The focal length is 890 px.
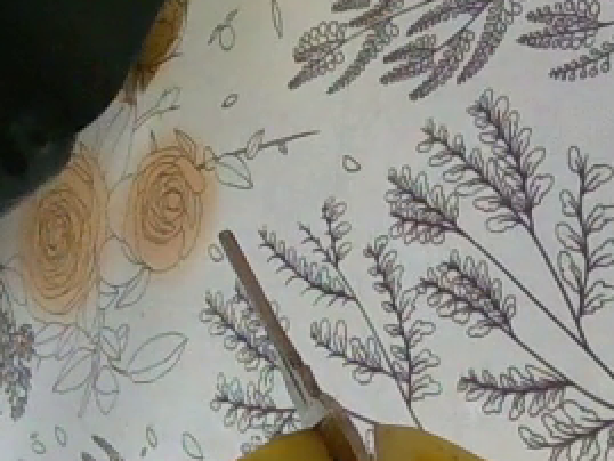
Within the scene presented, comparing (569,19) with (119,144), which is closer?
(569,19)

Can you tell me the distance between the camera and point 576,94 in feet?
0.40

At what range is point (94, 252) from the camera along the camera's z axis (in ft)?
0.68

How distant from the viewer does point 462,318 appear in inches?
5.27

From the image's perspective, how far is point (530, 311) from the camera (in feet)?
0.41

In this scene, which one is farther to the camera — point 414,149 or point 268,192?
point 268,192

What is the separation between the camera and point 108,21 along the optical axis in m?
0.12

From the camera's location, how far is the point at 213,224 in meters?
0.18

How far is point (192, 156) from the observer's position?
0.18 meters

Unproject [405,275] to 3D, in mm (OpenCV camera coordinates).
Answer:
(16, 7, 142)

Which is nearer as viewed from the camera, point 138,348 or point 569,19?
point 569,19

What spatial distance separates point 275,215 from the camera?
6.47 inches

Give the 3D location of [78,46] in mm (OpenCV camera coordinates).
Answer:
(-31, -25, 120)

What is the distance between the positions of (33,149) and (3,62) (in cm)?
1.4

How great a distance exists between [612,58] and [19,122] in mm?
80

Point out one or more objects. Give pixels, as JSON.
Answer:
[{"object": "key", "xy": [277, 329]}]

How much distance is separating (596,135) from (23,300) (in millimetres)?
156

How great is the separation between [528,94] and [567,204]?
1.7 cm
